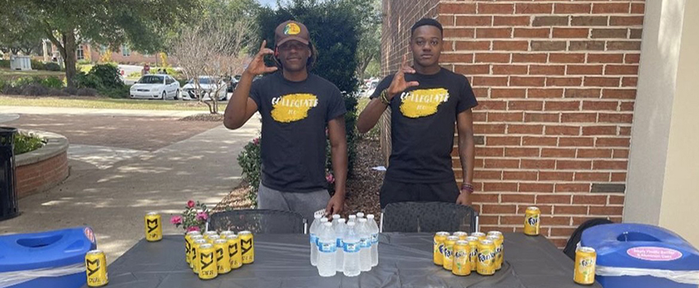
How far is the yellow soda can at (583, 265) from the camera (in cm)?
209.0
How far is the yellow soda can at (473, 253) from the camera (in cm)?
218.5
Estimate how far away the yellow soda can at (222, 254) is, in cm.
214.8
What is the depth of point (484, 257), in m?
2.162
